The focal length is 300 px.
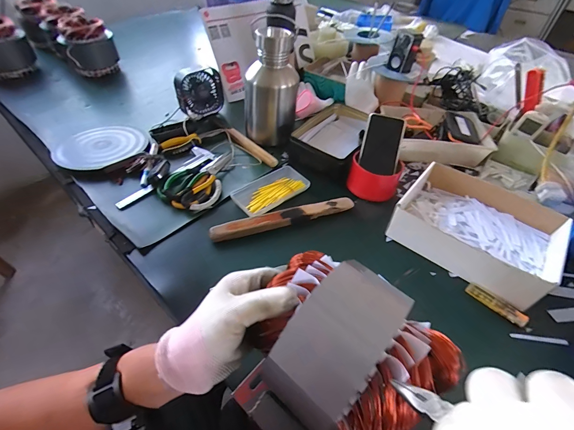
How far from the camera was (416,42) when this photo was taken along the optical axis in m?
0.726

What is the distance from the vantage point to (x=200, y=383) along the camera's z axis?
0.272 metres

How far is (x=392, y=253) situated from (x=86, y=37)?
1.031 meters

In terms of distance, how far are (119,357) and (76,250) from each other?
1.355m

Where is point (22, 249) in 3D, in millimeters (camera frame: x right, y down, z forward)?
(-1264, 165, 1445)

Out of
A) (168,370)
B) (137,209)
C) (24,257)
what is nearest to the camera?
(168,370)

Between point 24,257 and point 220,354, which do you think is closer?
point 220,354

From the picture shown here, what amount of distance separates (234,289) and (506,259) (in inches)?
17.77

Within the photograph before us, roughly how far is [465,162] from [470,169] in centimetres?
2.5

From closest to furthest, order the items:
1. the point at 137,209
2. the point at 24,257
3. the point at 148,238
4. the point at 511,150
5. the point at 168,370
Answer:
the point at 168,370 < the point at 148,238 < the point at 137,209 < the point at 511,150 < the point at 24,257

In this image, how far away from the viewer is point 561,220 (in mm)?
523

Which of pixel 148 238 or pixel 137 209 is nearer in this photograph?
pixel 148 238

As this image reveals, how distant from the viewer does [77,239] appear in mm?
1400

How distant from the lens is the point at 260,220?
550 mm

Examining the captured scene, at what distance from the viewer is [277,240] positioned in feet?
1.853

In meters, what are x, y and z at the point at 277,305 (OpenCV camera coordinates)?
(-0.008, 0.080, 0.268)

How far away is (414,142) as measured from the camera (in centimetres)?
69.9

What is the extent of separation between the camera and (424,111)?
2.657 feet

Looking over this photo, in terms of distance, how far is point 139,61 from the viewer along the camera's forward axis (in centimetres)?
103.3

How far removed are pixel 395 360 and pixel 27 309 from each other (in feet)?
5.284

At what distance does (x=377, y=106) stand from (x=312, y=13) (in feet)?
1.538

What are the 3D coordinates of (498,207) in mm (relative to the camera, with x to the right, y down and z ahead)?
(401, -15, 573)

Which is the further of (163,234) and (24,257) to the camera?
(24,257)
